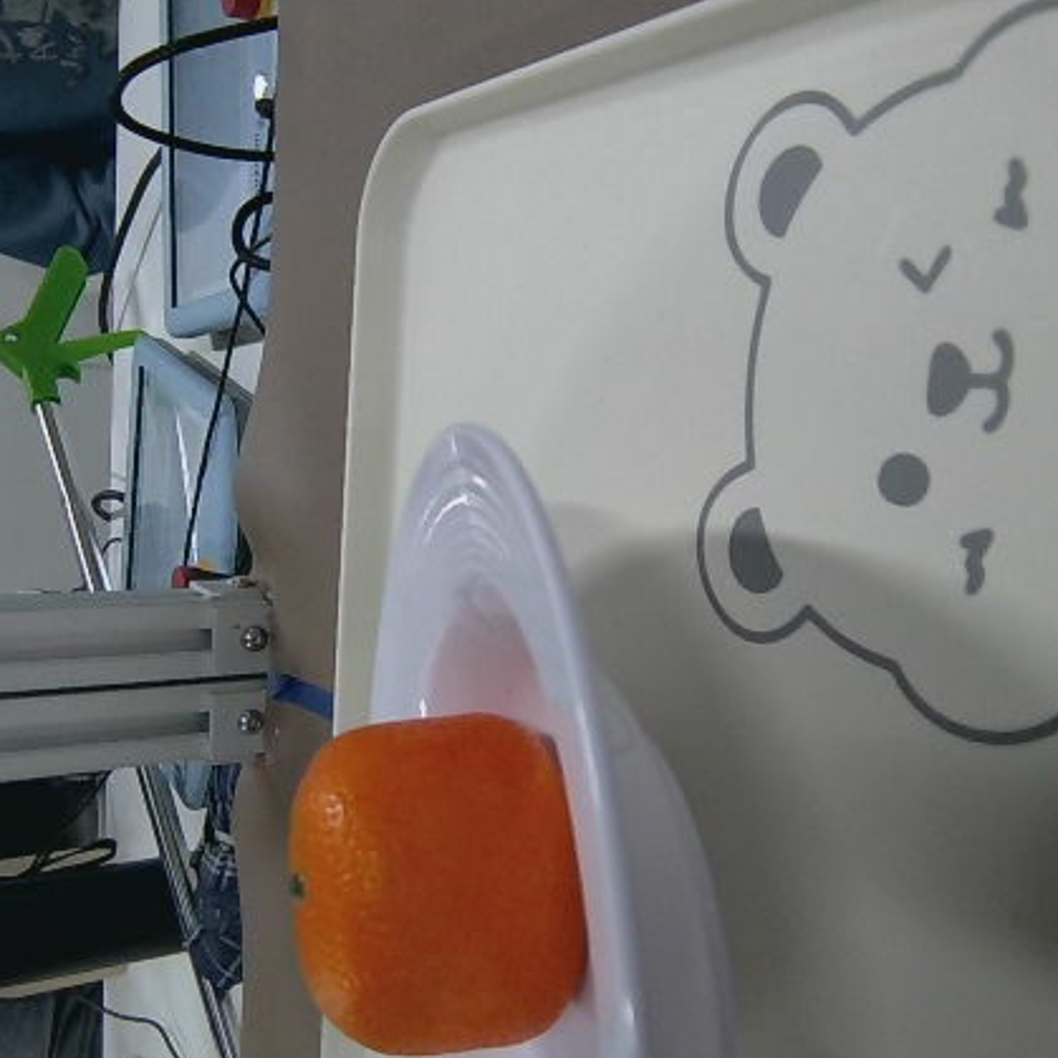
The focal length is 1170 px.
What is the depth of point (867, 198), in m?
0.204
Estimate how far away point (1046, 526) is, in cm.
17.6
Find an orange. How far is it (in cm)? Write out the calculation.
Position in the image: (430, 839)
Edges: (414, 719), (455, 1050)
Size in the image = √((455 − 414)² + (1050 − 719)²) = 334 px
Actual size ≈ 6.2 cm
Distance from the camera = focal length × actual size / size in the image = 1170 × 6.2 / 334 = 21.7 cm
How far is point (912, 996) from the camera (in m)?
0.197
